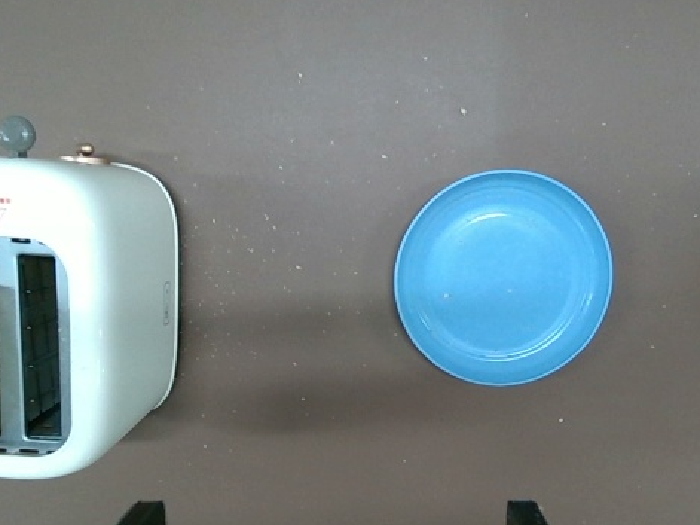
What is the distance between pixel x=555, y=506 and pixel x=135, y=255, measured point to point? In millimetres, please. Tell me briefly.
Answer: 467 millimetres
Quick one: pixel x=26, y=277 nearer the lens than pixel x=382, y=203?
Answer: yes
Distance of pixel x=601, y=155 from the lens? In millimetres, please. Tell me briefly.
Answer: I'd estimate 524 millimetres.
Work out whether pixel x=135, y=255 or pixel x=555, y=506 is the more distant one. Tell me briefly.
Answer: pixel x=555, y=506
